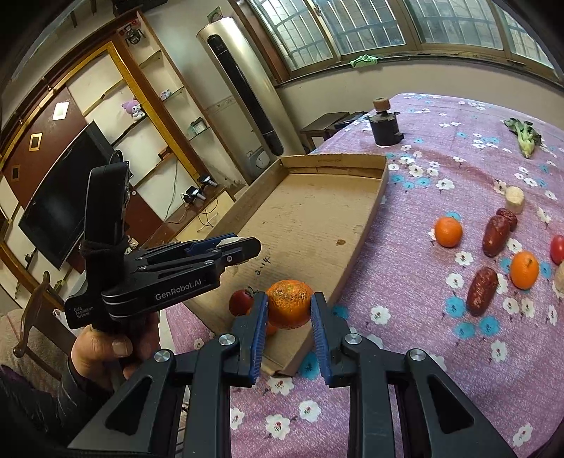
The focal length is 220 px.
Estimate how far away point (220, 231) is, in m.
0.322
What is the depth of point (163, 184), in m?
1.771
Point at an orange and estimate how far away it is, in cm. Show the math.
Position in the image: (288, 296)
Edges: (289, 279), (289, 328)
Size in the image = 328 - 279 = 49 px
True size ≈ 3.0 cm
Depth = focal length · true size / size in the image = 220 · 3.0 / 49 = 13.5 cm
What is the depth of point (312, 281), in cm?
23.3
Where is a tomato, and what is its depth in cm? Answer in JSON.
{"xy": [241, 301], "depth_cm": 21.7}
